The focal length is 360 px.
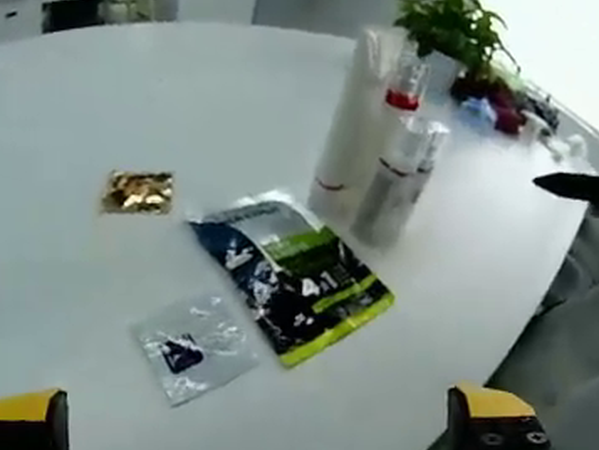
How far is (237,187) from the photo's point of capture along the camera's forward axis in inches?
13.72

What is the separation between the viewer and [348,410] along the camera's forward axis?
20.5 centimetres

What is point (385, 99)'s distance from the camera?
29.8 cm

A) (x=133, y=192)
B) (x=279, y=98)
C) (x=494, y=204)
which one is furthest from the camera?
(x=279, y=98)

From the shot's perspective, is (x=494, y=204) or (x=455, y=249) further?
(x=494, y=204)

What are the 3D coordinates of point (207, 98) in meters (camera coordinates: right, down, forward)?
(-0.135, -0.194, 0.505)

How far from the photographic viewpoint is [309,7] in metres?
2.816

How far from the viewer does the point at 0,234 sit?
22.1cm

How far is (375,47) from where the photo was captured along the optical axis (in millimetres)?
248

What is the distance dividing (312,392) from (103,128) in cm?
37.5

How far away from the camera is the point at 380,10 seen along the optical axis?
7.935ft

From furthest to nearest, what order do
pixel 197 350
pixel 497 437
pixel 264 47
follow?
1. pixel 264 47
2. pixel 197 350
3. pixel 497 437

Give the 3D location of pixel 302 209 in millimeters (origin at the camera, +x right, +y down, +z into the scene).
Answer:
(3, -15, 347)

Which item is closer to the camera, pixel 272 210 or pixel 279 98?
pixel 272 210

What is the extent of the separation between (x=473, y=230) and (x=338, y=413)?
0.316 m

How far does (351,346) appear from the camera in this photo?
0.802 ft

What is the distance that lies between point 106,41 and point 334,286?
0.804 metres

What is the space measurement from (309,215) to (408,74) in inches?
6.50

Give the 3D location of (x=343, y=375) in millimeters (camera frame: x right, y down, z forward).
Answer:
(32, 100, 225)

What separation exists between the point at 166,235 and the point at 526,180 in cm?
73.0

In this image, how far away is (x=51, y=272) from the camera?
0.213 m

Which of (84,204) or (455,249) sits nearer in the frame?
(84,204)

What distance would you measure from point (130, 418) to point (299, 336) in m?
0.124
